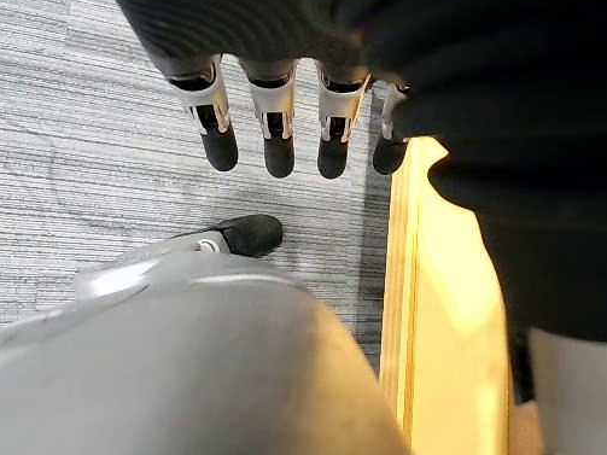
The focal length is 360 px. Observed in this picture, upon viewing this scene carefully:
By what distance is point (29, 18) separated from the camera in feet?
1.751

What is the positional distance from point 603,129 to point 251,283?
0.125 m

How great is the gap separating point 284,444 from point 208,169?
21.98 inches

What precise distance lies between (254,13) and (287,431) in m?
0.085

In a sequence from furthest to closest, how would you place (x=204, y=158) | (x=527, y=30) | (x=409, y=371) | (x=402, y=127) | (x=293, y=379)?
(x=204, y=158) > (x=409, y=371) > (x=293, y=379) > (x=402, y=127) > (x=527, y=30)

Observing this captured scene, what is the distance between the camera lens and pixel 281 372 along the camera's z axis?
0.092 meters

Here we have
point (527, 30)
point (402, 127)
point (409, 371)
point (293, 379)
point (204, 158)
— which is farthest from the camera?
point (204, 158)

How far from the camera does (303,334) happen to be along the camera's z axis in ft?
0.368

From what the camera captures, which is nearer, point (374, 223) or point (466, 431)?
point (466, 431)

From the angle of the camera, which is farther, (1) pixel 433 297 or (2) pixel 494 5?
(1) pixel 433 297

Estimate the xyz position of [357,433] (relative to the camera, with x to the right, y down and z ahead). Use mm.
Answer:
(12, 45, 80)

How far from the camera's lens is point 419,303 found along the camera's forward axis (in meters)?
0.441

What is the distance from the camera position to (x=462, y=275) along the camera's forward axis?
1.495 ft

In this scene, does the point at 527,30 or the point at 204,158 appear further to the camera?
the point at 204,158

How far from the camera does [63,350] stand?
0.105m

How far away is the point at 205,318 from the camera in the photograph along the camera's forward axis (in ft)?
0.369

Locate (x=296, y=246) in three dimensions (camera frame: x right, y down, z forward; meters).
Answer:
(-0.012, 0.033, 0.623)

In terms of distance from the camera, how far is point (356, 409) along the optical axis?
87mm

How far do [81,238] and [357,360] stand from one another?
1.770 ft

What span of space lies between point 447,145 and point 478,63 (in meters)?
0.015

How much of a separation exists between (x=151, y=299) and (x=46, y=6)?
62.4 centimetres

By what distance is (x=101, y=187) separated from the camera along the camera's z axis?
21.68 inches

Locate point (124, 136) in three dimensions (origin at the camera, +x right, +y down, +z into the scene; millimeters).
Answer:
(-269, -136, 561)
